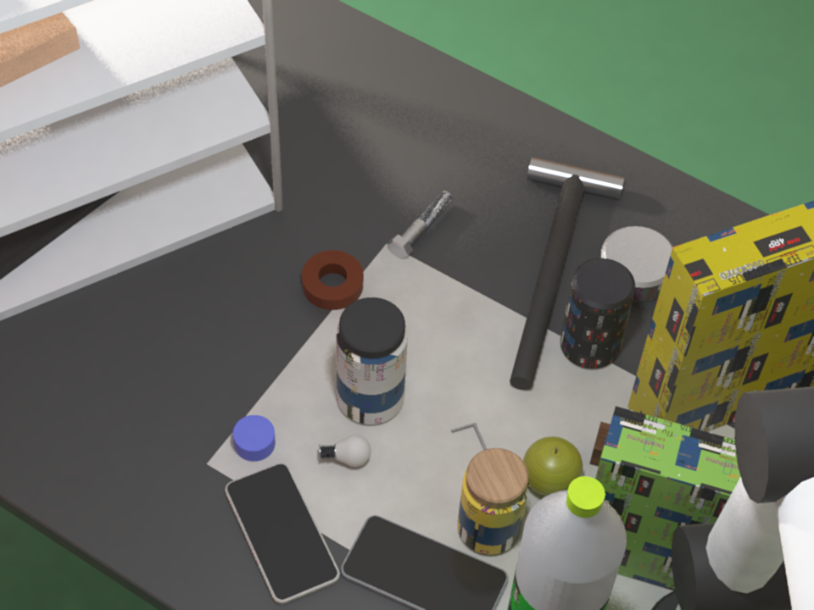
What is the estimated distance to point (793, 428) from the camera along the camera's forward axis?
114.5 cm

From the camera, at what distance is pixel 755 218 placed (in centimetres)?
187.3

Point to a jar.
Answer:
[371, 360]

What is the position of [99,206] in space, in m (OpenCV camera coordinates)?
(-0.351, -0.113, 1.834)

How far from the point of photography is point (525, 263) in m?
1.82

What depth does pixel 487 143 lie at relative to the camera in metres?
1.92

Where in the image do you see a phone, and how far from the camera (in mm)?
(420, 569), 1597 mm

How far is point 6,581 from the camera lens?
244.8 cm

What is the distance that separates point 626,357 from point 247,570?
476 mm

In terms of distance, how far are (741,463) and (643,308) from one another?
1.962 feet

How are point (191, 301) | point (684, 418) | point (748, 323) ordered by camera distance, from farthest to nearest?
point (191, 301)
point (684, 418)
point (748, 323)

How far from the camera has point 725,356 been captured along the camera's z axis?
1575mm

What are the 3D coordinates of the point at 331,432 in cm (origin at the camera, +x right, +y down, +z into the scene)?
(-7.9, 13.4, 169.2)

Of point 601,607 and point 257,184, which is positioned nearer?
point 601,607

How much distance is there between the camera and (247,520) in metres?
1.62

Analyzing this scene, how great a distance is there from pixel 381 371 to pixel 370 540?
0.560ft

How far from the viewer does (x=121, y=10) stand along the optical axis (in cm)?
163.3

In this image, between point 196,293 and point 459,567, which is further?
point 196,293

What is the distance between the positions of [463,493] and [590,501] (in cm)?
26.9
